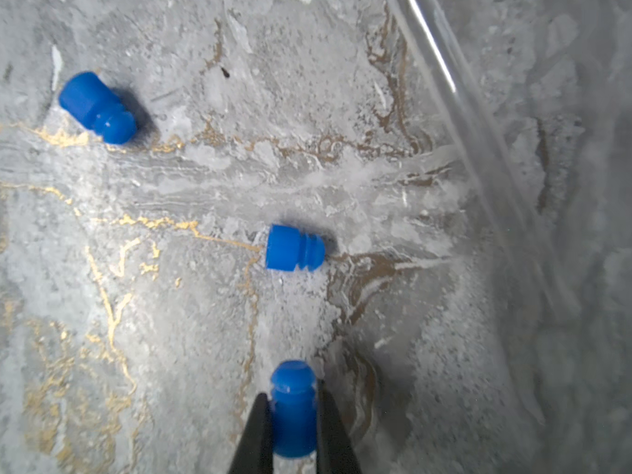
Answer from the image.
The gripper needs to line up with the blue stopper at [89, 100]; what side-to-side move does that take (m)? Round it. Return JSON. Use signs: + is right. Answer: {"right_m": -0.07}
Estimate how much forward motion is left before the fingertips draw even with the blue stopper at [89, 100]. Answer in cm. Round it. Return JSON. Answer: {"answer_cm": 5}
